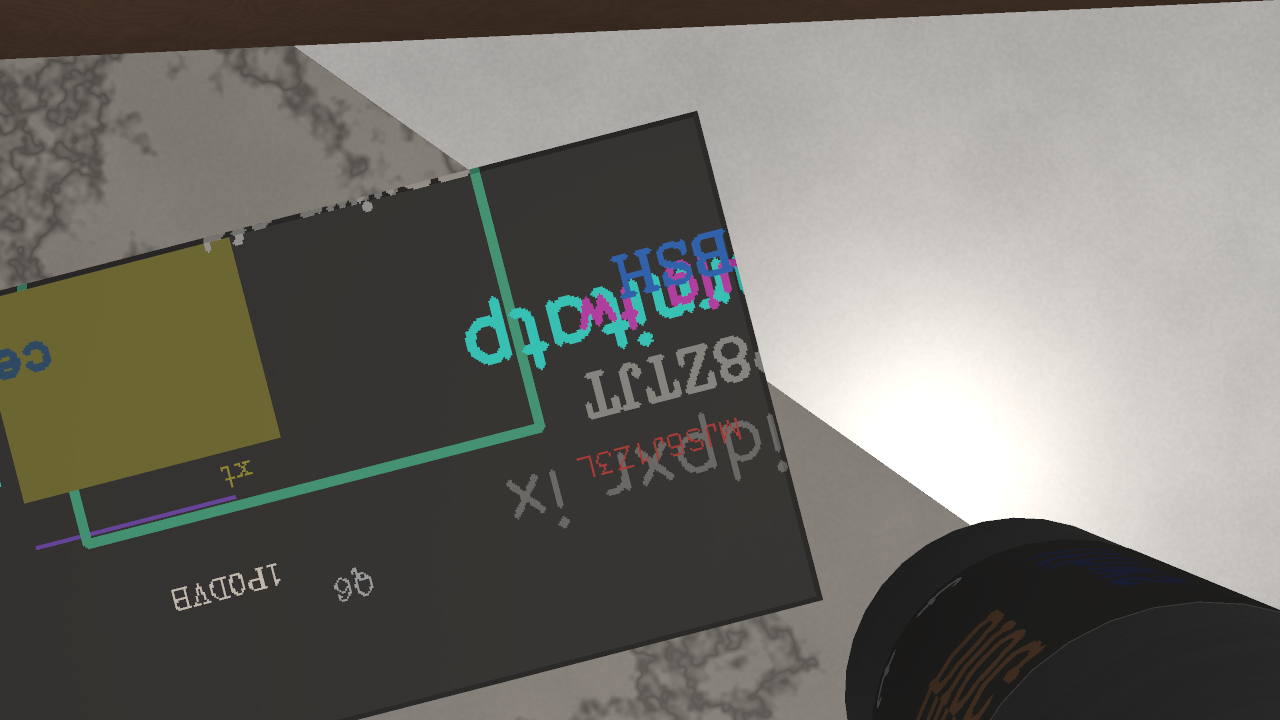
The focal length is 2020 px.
- depth from camera for the surface at (654, 317)
- That's 27.2 cm.
- From the camera's point of view, is the surface at (433, 442) more than 50 cm away? Answer yes or no.
- no
- The surface at (936, 341) and the surface at (405, 456): which one is nearer to the camera?
- That's the surface at (405, 456).
- What distance is the surface at (274, 251) from the camera at?
- Somewhere near 27.1 cm.
- What's the distance from my viewpoint to the surface at (179, 561)?
- It's roughly 27.2 cm from the lens.
- What is the depth value of the surface at (121, 597)?
- The depth is 27.2 cm.
- The surface at (405, 456) and the surface at (121, 597): distance?
- I'd say 4.3 cm.
